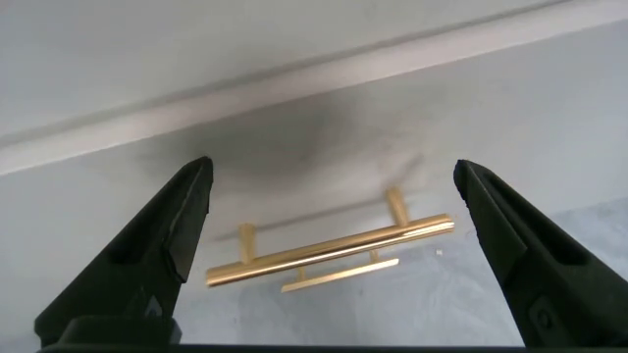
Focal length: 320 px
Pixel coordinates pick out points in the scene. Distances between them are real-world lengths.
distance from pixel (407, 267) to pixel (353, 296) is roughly 11 centimetres
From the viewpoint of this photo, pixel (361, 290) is 57 centimetres away.
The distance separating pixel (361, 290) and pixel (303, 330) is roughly 12 centimetres.
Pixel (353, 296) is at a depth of 57 centimetres.
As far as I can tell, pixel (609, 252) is 53 centimetres from the camera.
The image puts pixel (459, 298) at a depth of 54 centimetres.
